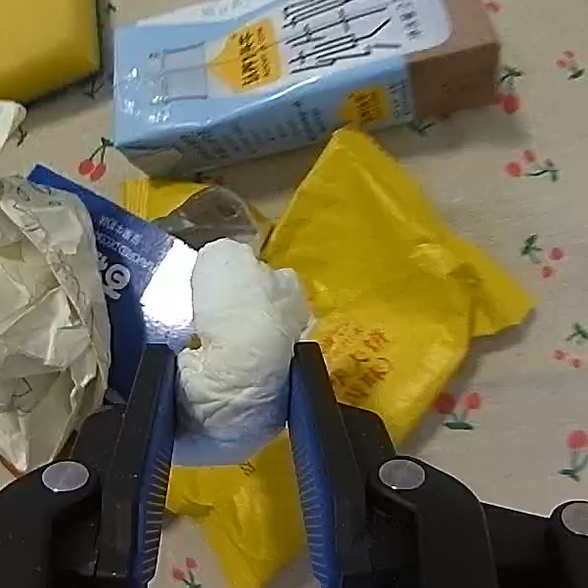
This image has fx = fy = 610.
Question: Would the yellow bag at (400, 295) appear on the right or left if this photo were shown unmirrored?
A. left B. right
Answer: B.

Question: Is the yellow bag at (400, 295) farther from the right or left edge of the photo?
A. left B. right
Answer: A.

